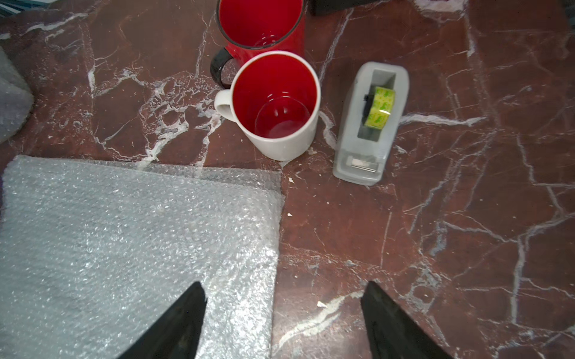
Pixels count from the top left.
What horizontal-and-vertical displacement aligns the gripper with the red mug @ (260, 26) (centimetres)? Number only. Use signs: + is right and down.

(-3, -13)

20 cm forward along the gripper axis — would that still leave it short of the red mug @ (260, 26)?

Yes

Along the direction of approach, how far does the bubble wrap @ (110, 236) lie ahead of the tips (centimetres)? Number only.

15

Is the bubble wrap @ (110, 236) left or right of the gripper, and by how much (centimetres)? Number only. Count right as positive.

-23

